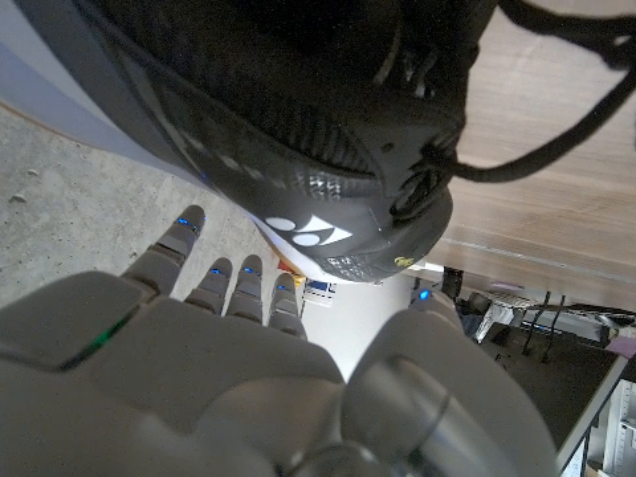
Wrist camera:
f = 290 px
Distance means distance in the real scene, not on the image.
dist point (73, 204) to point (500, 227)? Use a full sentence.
Taking depth into account, point (73, 204) and point (500, 227) are 0.456 metres apart.
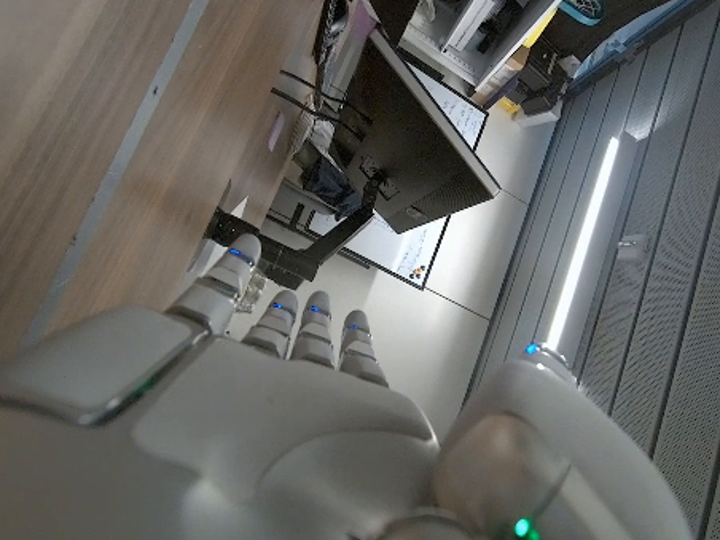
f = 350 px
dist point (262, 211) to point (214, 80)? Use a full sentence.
Taking depth into account, point (262, 211) and point (214, 80) are 0.797 metres apart.
